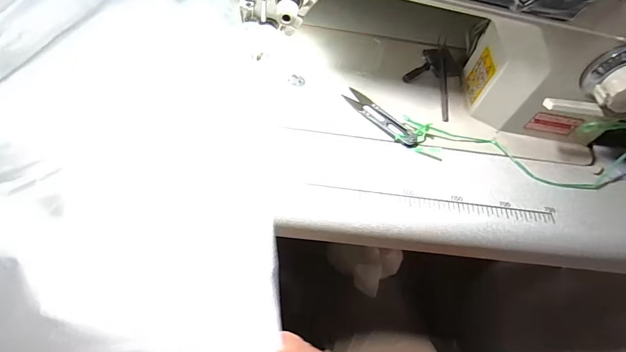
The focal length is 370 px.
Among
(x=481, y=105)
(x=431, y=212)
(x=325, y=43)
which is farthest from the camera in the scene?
(x=325, y=43)

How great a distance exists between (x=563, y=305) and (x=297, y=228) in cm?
44.1

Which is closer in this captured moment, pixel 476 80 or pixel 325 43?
pixel 476 80

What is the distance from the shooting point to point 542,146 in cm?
41.2

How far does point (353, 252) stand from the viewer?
51.3 centimetres

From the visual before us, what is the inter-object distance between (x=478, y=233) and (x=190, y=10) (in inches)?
15.03

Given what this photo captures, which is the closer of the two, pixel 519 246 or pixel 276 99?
pixel 519 246

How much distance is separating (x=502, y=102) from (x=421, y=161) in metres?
0.110

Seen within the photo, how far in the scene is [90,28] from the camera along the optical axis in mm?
356

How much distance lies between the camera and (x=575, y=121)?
0.393 meters

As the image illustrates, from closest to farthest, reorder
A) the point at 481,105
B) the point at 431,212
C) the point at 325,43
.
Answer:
the point at 431,212 < the point at 481,105 < the point at 325,43

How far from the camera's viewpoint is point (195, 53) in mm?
399

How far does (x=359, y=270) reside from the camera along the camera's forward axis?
51.0cm

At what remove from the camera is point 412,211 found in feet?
1.154

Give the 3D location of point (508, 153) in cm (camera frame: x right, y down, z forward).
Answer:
(21.6, -2.5, 40.3)

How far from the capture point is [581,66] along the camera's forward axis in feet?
1.121

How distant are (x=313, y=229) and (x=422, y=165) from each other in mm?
135

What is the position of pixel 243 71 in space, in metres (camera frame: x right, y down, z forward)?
(-0.079, -0.118, 0.416)

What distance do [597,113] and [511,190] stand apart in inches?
4.08

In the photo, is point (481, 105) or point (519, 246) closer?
point (519, 246)

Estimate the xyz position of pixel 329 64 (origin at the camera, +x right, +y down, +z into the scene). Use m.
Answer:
(0.020, -0.135, 0.445)

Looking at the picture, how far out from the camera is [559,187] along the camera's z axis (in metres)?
0.384

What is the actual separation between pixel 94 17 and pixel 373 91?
29.9 cm
